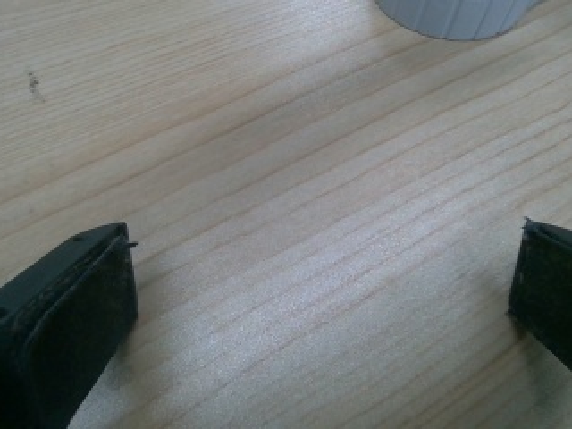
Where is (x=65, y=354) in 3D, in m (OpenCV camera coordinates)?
(-0.036, 0.023, 0.062)

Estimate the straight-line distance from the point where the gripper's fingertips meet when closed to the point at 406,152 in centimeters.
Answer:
3.7

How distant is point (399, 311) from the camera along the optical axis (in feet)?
0.311

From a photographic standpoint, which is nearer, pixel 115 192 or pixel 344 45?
pixel 115 192

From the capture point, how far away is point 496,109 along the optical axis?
124mm

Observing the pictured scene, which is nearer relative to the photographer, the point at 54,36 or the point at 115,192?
the point at 115,192

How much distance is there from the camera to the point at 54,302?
60mm

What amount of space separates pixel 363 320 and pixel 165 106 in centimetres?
8.9

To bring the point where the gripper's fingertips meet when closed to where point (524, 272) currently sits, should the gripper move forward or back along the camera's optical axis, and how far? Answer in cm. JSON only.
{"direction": "back", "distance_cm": 3.2}

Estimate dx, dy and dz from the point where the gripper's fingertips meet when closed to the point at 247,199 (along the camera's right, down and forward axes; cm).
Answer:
(-1.9, -1.1, -0.4)

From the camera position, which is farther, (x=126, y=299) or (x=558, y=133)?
(x=558, y=133)

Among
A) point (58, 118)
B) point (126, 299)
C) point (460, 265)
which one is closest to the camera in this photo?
point (126, 299)

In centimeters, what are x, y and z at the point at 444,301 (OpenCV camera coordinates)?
(3.9, 2.1, 9.6)

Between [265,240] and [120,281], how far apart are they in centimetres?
3.8

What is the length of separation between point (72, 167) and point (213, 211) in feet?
0.150

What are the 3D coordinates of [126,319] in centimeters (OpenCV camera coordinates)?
(-3.5, 2.3, 8.3)

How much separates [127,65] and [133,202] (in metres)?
0.055

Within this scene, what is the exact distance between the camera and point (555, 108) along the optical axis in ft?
0.408

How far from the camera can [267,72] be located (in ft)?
0.428

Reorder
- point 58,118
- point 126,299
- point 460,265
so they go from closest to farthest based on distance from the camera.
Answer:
point 126,299 < point 460,265 < point 58,118

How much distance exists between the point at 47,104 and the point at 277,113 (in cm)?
7.5

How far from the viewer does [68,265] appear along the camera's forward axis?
0.211ft

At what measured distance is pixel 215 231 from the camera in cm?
10.4

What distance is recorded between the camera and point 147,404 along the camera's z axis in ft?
0.279

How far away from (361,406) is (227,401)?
3.0 cm

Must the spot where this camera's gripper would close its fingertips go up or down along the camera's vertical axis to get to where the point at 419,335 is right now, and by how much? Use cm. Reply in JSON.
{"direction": "down", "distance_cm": 2.2}

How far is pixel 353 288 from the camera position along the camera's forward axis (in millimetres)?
97
